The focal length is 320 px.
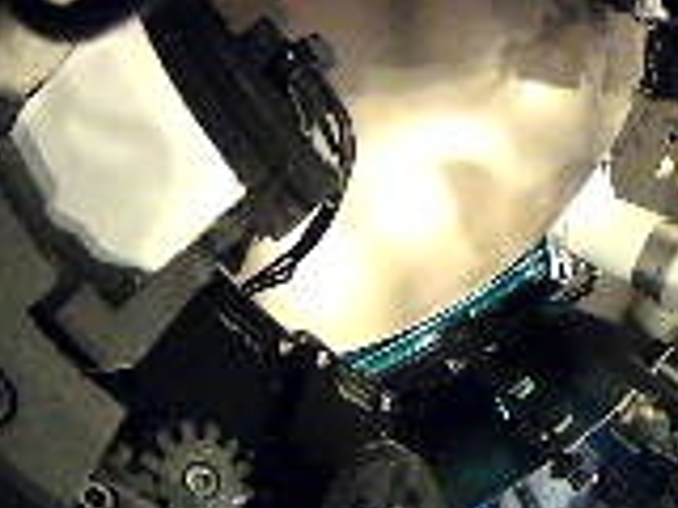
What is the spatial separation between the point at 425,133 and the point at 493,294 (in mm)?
284

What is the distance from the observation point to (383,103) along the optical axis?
18.9cm

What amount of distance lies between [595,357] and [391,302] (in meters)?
0.292

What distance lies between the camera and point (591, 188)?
0.324 metres

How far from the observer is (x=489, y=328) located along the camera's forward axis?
1.429 ft

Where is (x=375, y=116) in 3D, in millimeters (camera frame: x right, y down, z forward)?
(22, -87, 192)

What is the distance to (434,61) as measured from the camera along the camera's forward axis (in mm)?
178

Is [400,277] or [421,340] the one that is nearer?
[400,277]

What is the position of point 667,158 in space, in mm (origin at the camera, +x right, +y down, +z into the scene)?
(2128, -418, 1366)

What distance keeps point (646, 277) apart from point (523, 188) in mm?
193

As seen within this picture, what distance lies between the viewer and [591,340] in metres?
0.354

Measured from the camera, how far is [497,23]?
0.555ft

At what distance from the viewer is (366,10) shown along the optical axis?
0.504 feet

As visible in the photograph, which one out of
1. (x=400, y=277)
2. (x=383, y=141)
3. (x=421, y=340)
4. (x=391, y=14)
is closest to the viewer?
(x=391, y=14)

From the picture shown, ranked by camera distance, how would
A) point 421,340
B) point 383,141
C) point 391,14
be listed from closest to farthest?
point 391,14 → point 383,141 → point 421,340

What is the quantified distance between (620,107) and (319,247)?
13.28 inches

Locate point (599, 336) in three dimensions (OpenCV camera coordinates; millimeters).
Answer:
(325, 138, 349)

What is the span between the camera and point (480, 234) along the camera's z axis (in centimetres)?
26.5

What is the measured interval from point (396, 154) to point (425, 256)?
0.093m

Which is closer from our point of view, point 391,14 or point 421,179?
point 391,14

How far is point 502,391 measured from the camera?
348 millimetres

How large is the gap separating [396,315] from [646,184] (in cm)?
220.1

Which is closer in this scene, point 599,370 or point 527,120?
point 527,120
